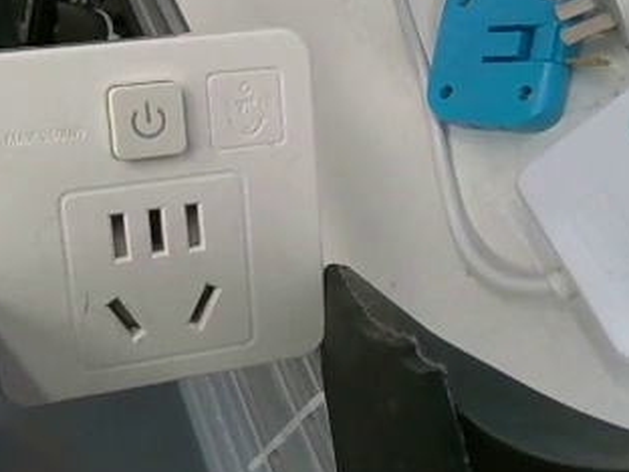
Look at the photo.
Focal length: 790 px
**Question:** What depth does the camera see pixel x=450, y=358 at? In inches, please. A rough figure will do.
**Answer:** 4 inches

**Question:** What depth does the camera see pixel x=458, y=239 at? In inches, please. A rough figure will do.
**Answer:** 13 inches

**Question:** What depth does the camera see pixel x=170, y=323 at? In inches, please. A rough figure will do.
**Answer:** 5 inches

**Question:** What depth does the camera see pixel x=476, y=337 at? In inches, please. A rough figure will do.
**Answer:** 13 inches

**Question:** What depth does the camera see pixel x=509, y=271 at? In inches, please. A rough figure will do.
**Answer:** 13 inches

